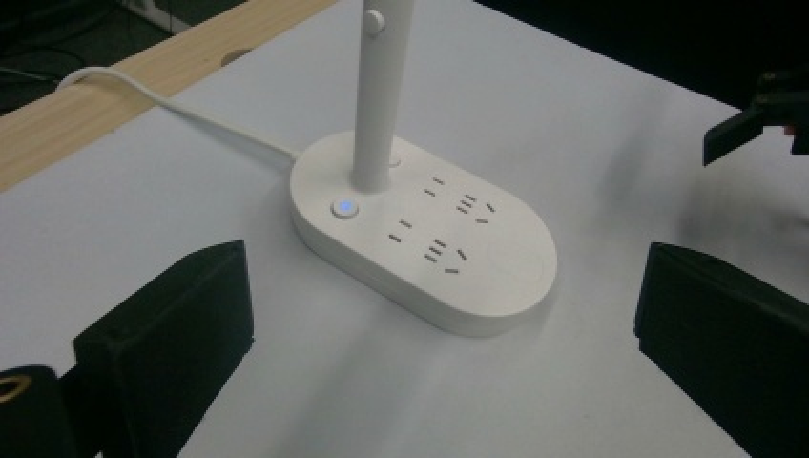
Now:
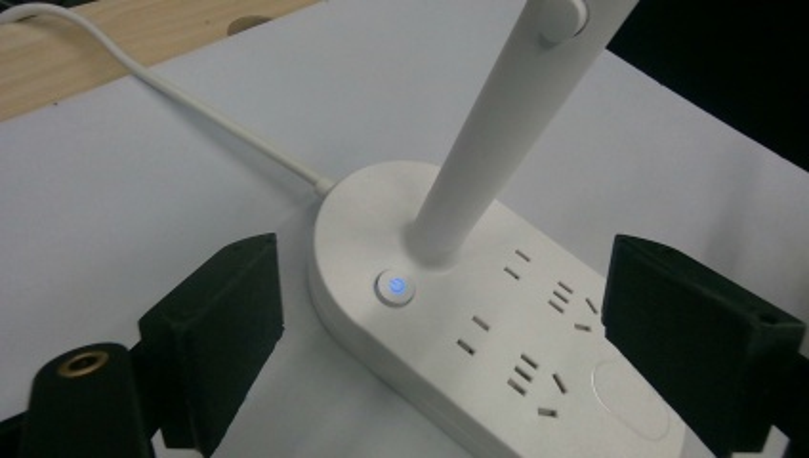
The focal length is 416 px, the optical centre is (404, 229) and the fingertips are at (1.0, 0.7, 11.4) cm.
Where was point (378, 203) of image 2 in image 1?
[332, 159]
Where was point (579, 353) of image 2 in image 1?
[477, 237]
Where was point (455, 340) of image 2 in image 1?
[387, 235]
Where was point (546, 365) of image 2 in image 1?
[453, 245]
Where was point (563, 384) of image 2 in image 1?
[465, 255]
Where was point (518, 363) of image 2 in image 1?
[431, 245]
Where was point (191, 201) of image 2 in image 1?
[208, 181]
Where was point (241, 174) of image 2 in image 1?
[240, 159]
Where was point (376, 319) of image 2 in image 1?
[333, 227]
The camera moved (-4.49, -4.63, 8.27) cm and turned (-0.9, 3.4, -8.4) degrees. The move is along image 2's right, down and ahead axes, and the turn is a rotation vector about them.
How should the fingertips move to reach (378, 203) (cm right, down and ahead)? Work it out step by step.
In image 1: (332, 159)
Lens distortion: small
With the camera's turn undone = (332, 159) rotated by (0.9, -3.4, 8.4) degrees = (318, 140)
Parallax in y = 140 - 203 = -63 px
Pixels from centre = 140 - 229 = -89 px
Depth = (focal length * move down - pixels from centre * move ahead) / parallax = (416 * (-4.63) - (-89) * 8.27) / (-63) = (-1926.08 - (-736.03)) / (-63) = -1190.05 / (-63) = 18.9 cm
Right of the camera = (x - centre x) * depth / focal length = (378 - 404) * 18.9 / 416 = -1.2 cm
Down from the camera = (y - centre y) * depth / focal length = (203 - 229) * 18.9 / 416 = -1.2 cm
From the fingertips = (right, down, depth) - fingertips = (-1.2, -1.2, 18.9) - (1.0, 0.7, 11.4) = (-2.2, -1.9, 7.5) cm
Between the fingers? no
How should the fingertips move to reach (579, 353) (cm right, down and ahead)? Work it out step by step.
In image 1: (477, 237)
Lens distortion: small
With the camera's turn undone = (477, 237) rotated by (0.9, -3.4, 8.4) degrees = (450, 239)
Parallax in x = 450 - 579 = -129 px
Pixels from centre = 450 - 404 = 46 px
Depth = (focal length * move right - pixels from centre * move ahead) / parallax = (416 * (-4.49) - 46 * 8.27) / (-129) = (-1867.84 - 380.42) / (-129) = -2248.26 / (-129) = 17.4 cm
Right of the camera = (x - centre x) * depth / focal length = (579 - 404) * 17.4 / 416 = 7.3 cm
Down from the camera = (y - centre y) * depth / focal length = (353 - 229) * 17.4 / 416 = 5.2 cm
From the fingertips = (right, down, depth) - fingertips = (7.3, 5.2, 17.4) - (1.0, 0.7, 11.4) = (6.3, 4.5, 6.0) cm
Between the fingers? no
